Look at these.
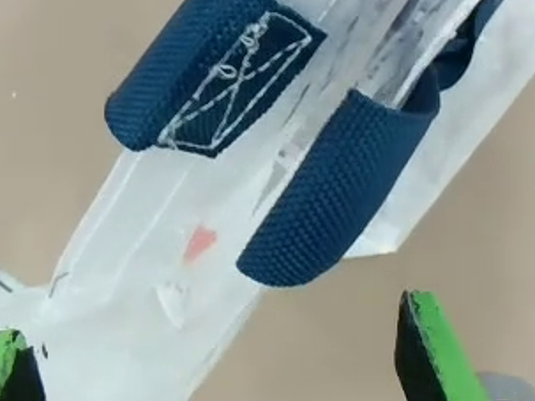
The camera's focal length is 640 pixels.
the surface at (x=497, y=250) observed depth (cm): 37.3
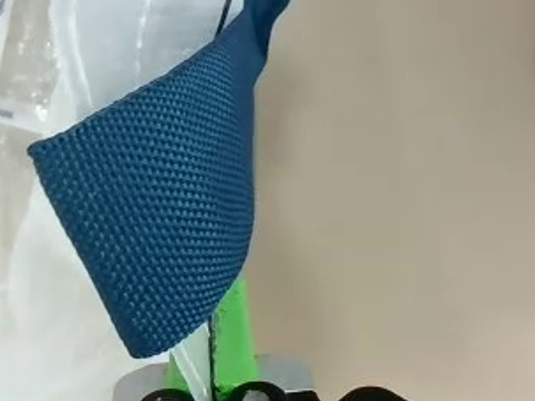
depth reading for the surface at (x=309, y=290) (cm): 38.4
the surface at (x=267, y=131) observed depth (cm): 36.1
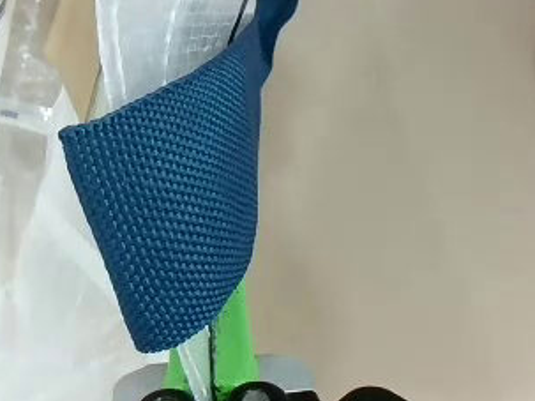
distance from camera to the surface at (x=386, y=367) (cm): 39.7
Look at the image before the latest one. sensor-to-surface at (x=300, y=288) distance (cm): 38.4
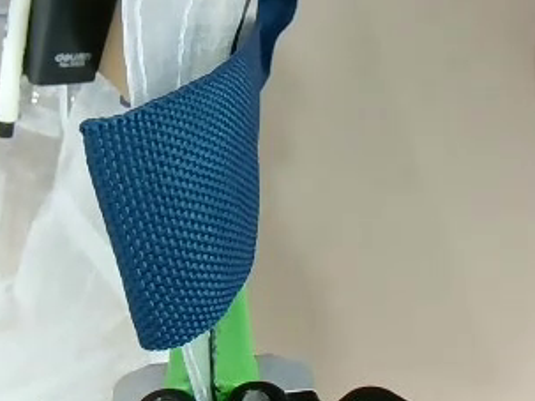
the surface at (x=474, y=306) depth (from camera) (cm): 38.8
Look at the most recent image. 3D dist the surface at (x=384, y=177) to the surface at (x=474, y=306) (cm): 10.5
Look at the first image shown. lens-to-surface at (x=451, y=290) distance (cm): 38.7
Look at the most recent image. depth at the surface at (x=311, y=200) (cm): 37.1
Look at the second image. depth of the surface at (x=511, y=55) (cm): 35.1
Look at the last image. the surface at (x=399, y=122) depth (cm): 36.0
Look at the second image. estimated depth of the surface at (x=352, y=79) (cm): 35.5
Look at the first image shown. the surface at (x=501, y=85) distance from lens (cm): 34.6
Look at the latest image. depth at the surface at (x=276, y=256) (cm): 37.8
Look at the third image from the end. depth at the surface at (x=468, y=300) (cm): 38.7
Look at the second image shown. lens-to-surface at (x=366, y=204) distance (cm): 37.2
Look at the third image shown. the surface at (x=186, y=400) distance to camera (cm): 10.8
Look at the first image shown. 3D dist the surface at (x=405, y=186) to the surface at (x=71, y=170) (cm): 22.2
